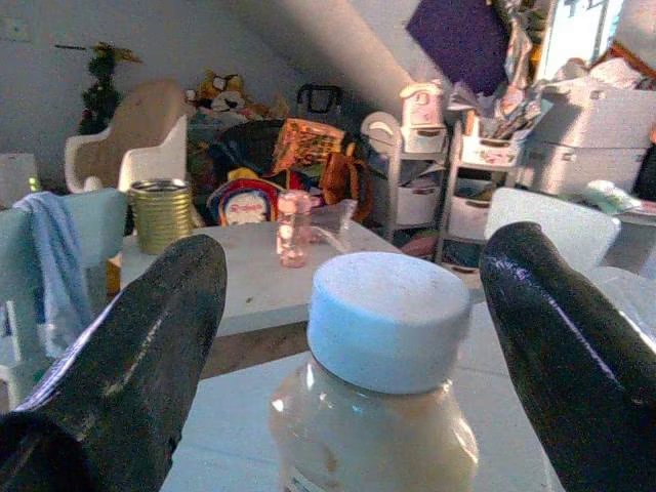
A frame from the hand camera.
true distance point 618,292 to point 343,231:
81.2 cm
estimated depth of point 280,257:
102.3 cm
point 116,324 depth (from camera):
6.4 cm
distance from camera to point 157,294:
7.1 cm
range to point 618,292:
42.3 cm
point 159,224 z-depth:
101.6 cm
